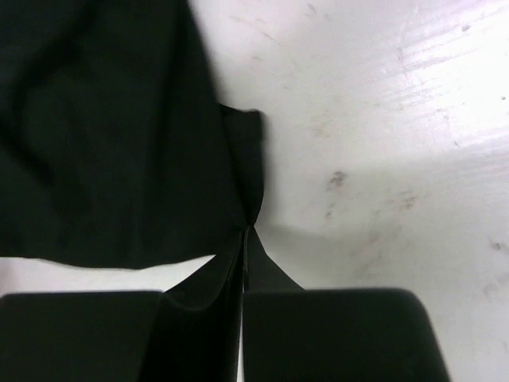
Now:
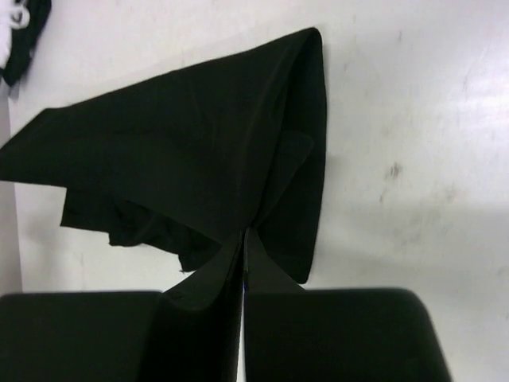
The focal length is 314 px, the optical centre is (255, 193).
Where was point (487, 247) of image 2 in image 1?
[463, 260]
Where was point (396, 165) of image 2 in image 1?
[339, 172]
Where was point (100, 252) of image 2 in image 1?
hidden
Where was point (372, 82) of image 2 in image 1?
[292, 73]
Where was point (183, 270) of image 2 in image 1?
hidden
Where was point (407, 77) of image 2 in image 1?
[331, 60]
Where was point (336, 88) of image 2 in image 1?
[253, 87]
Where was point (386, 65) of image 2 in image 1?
[304, 49]
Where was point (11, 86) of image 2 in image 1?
out of view
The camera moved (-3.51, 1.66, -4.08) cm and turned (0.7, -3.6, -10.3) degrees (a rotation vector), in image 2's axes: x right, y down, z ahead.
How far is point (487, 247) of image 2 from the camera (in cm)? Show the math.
In image 1: (463, 260)
Lens distortion: small
With the camera's turn undone = (463, 260) rotated by (-0.7, 3.6, 10.3) degrees = (477, 307)
Parallax in y = 307 - 247 = 60 px
Pixels from centre = 307 - 193 = 114 px
Depth = (focal length * move down - pixels from centre * move ahead) / parallax = (314 * 1.66 - 114 * (-4.08)) / 60 = (521.24 - (-465.12)) / 60 = 986.36 / 60 = 16.4 cm
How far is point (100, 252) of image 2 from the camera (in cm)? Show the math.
In image 1: hidden, so can't triangulate
Depth: about 42.2 cm
